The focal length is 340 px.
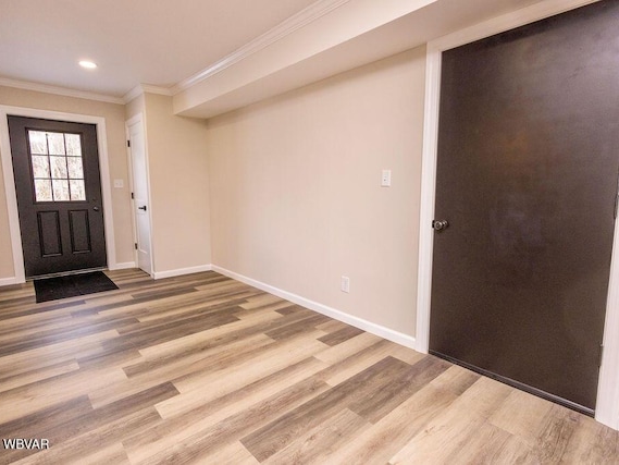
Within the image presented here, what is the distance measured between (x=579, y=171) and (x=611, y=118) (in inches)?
9.8

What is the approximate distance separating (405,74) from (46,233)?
14.4 ft

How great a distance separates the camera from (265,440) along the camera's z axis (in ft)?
5.03

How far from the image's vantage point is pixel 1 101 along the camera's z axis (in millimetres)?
3669

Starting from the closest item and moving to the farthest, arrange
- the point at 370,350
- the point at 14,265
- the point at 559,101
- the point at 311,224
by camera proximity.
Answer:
the point at 559,101, the point at 370,350, the point at 311,224, the point at 14,265

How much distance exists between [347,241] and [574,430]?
172cm

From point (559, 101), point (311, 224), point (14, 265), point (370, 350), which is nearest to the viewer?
point (559, 101)

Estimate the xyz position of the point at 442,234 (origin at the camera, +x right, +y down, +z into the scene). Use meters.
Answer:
(0.84, 0.01, 2.18)

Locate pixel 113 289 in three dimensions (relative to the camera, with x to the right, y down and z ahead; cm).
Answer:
(-215, 62, 375)

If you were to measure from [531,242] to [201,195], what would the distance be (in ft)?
12.4

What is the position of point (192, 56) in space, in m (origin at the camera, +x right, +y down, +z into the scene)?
(-1.04, -1.55, 3.01)

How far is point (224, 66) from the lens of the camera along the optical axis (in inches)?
123

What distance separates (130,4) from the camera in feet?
7.10

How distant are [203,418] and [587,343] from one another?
6.24 feet

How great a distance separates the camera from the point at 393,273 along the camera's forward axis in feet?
8.16

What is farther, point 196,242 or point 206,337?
point 196,242

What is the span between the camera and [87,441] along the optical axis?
4.96 feet

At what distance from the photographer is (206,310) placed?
10.3 ft

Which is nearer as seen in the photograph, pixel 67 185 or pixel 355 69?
pixel 355 69

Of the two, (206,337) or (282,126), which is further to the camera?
(282,126)

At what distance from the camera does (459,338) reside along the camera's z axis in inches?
84.9

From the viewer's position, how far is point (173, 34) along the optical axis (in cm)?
257

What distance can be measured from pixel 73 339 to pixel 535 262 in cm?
308
